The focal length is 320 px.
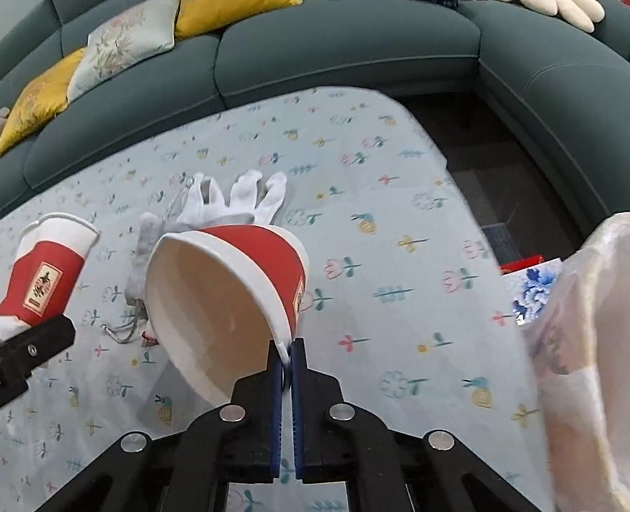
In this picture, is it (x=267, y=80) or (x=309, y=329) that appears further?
(x=267, y=80)

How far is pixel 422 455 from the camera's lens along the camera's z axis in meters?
0.063

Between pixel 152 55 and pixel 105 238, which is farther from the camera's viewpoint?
pixel 152 55

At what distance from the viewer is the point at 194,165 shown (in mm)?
303

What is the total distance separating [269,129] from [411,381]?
27.1 cm

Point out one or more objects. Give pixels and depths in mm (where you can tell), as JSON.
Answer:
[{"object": "green sofa", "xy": [337, 46], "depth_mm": 623}, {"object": "white bag", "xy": [618, 338]}, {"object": "white glove", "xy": [245, 200], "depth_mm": 245}]

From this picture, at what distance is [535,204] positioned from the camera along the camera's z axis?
28.45 inches

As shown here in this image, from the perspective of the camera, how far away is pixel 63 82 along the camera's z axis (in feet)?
2.367

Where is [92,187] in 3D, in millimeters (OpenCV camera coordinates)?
(-284, -94, 331)

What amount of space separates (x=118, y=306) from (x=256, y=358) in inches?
6.27

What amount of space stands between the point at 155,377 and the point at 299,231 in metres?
0.146

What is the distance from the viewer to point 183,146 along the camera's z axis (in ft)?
1.079

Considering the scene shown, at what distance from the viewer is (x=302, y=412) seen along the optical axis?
0.255 ft

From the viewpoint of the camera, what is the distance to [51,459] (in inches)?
5.90

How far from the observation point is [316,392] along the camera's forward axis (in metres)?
0.086

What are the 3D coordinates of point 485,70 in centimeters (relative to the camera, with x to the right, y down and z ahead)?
(44.1, -47.0, 61.9)

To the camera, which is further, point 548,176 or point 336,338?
point 548,176

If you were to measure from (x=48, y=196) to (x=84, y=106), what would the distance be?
0.534 metres
